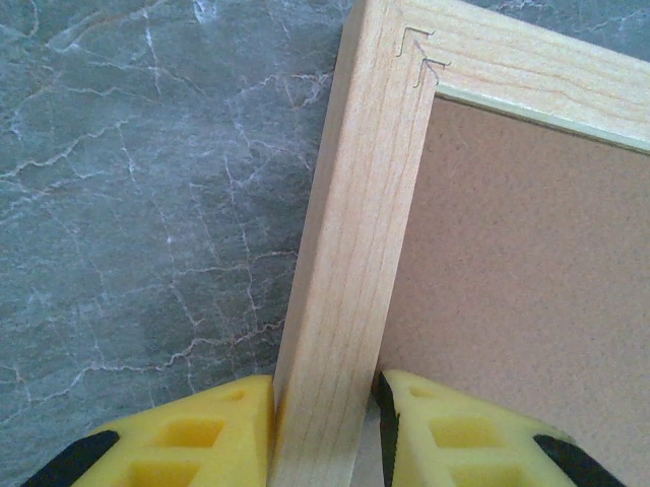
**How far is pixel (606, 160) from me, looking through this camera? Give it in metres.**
roughly 0.109 m

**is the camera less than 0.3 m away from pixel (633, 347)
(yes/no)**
yes

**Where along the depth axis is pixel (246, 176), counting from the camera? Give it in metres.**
roughly 0.103 m

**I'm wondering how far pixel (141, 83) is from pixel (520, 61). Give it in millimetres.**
roughly 89 mm

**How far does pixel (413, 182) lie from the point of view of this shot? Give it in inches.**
roughly 3.3 in

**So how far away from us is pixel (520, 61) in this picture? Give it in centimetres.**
roughly 9.0 cm

